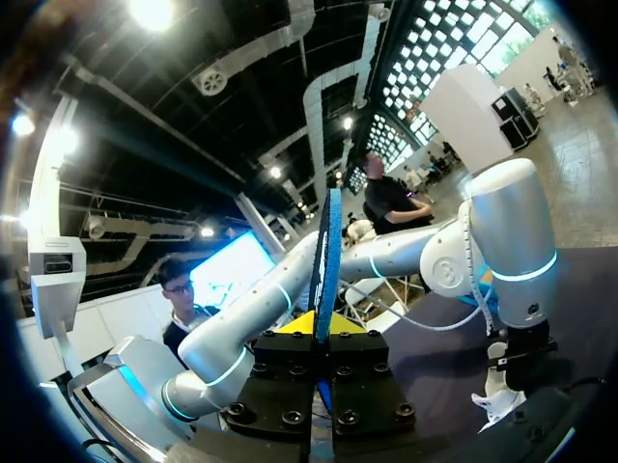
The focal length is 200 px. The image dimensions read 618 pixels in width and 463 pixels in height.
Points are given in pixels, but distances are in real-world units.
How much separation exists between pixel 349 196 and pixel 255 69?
16.632 ft

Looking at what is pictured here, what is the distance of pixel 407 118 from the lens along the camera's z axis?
604.1 cm

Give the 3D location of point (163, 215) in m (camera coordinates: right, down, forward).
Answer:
(-4.817, -0.651, 4.755)

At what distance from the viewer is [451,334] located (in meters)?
0.55

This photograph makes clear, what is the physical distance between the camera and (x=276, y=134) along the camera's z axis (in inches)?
219.48

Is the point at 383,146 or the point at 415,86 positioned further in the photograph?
the point at 383,146

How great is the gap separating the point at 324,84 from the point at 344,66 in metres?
0.83

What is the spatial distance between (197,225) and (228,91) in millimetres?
4635

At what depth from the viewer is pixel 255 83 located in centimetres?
359.7

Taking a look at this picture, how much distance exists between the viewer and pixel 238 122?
171.18 inches

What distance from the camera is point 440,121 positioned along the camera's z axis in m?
4.42

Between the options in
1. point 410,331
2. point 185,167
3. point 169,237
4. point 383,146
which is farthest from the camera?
point 383,146

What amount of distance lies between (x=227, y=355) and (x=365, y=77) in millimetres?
7210

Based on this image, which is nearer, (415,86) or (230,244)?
(230,244)

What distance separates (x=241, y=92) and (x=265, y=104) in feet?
2.77

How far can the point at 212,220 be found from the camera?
21.690 feet

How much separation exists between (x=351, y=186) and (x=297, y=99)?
3.78 metres

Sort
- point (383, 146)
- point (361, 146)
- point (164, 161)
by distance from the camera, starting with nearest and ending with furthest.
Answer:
point (164, 161), point (383, 146), point (361, 146)

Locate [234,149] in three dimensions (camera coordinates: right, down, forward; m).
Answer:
(-2.519, -2.506, 5.010)

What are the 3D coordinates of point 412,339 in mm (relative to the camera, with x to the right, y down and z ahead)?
(368, 418, 698)

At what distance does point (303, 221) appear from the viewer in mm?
8016

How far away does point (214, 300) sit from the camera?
163.5 centimetres

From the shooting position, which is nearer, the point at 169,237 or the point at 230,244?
the point at 230,244
